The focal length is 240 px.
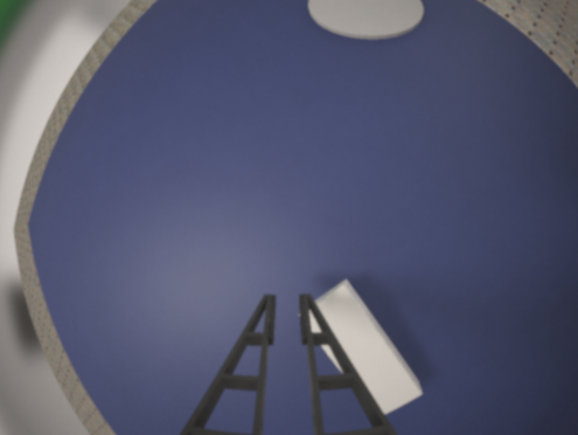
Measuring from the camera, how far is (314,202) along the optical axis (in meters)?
0.15

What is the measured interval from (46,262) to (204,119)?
1.244 feet

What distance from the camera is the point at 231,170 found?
0.16 m

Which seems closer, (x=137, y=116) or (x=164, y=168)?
(x=164, y=168)

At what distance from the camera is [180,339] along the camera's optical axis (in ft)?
0.54

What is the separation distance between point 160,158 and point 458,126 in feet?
0.74

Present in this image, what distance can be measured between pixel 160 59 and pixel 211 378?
1.035ft

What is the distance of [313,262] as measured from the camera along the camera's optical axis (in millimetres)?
143

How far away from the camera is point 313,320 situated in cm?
12.3

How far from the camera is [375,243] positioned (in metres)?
0.13

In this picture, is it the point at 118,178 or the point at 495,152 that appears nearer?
the point at 495,152

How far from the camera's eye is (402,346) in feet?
0.40

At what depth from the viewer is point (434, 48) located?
12.9 centimetres

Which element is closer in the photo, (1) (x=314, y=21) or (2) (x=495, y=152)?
(2) (x=495, y=152)

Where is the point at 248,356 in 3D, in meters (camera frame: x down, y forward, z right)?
(0.095, 0.149, -0.028)

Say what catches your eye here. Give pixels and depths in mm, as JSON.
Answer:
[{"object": "block", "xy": [367, 347], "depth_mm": 113}, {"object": "coaster", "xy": [367, 14], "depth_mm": 141}]

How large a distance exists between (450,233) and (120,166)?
0.924ft

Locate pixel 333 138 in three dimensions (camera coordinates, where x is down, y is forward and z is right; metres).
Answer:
(-0.049, 0.146, 0.028)
